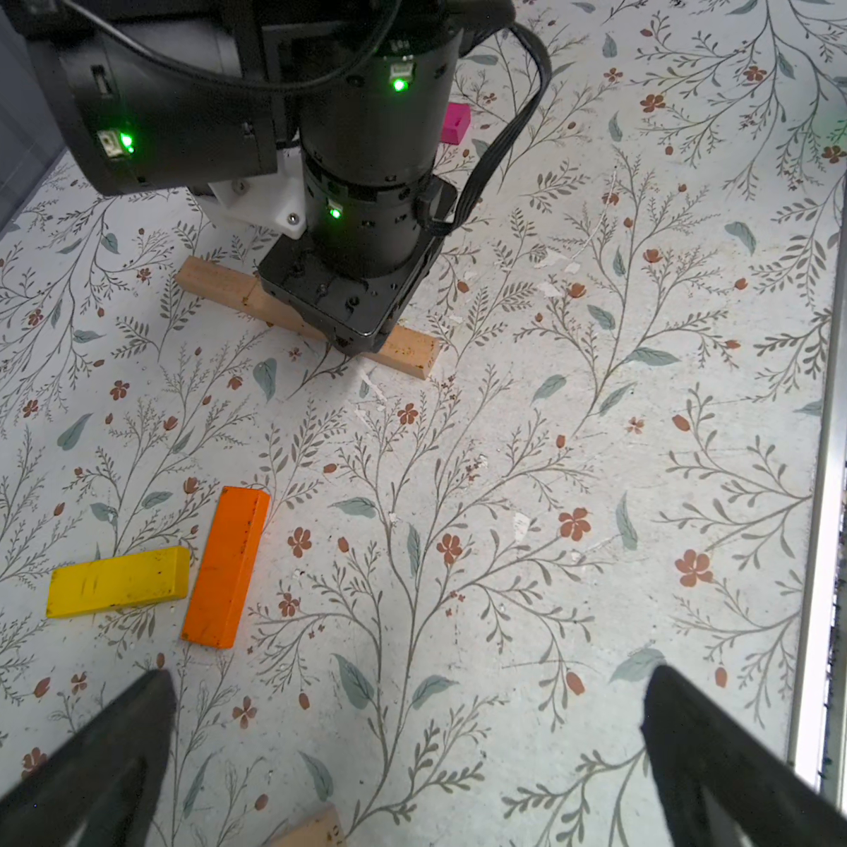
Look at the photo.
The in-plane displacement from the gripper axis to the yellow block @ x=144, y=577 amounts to 163 millimetres to the left and 129 millimetres down.
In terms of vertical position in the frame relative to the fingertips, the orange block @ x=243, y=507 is further up.
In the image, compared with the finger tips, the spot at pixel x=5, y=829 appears lower.
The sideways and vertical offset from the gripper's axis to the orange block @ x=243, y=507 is 103 millimetres to the left and 95 millimetres down.
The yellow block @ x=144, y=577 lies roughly 264 millimetres from the fingertips.
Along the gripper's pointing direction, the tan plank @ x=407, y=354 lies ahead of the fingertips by 244 millimetres.
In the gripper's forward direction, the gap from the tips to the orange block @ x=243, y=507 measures 185 millimetres.
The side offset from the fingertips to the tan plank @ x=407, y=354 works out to 2 millimetres to the right.
